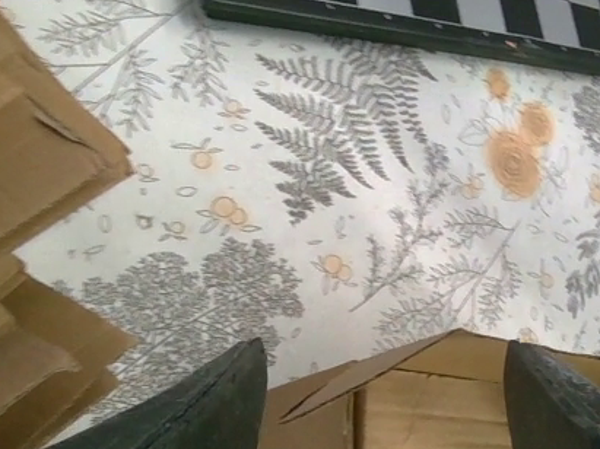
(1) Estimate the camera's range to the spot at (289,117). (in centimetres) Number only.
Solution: 33.1
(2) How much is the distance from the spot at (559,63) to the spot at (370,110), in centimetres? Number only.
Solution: 15.9
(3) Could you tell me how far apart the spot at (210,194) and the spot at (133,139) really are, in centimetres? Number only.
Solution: 4.0
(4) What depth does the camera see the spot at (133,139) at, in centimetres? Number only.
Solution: 29.4
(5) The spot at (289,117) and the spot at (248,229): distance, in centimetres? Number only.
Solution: 6.6
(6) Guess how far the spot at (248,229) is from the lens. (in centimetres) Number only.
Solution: 30.4
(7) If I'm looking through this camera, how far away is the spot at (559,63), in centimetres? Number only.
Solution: 41.8
